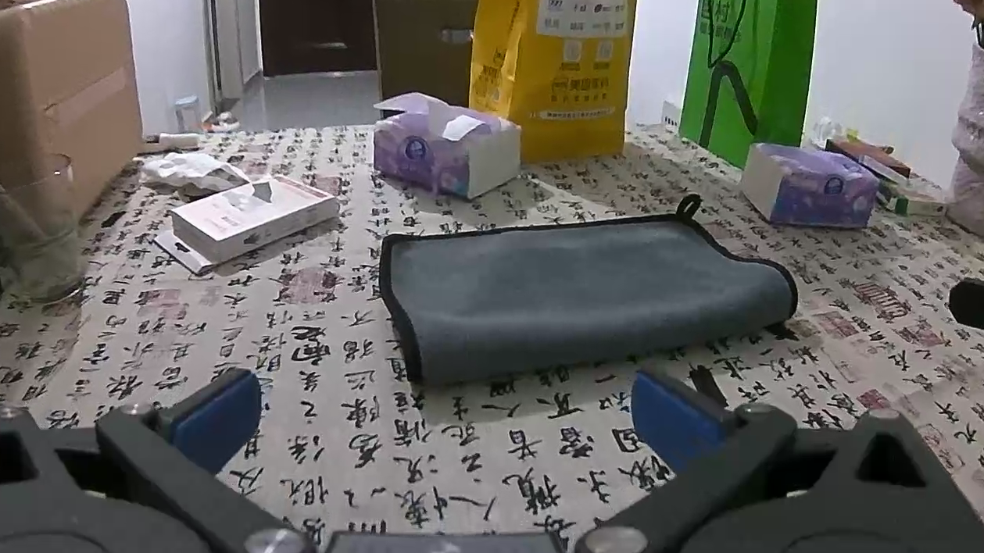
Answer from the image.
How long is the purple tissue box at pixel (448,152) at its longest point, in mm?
Approx. 164 mm.
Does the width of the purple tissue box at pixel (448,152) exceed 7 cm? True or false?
True.
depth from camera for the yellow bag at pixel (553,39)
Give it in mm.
Approx. 606 mm.
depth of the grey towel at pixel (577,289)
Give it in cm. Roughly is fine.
Approx. 40 cm.
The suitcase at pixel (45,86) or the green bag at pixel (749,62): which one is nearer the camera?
The suitcase.
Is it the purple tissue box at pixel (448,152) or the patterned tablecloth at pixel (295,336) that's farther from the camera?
The purple tissue box.
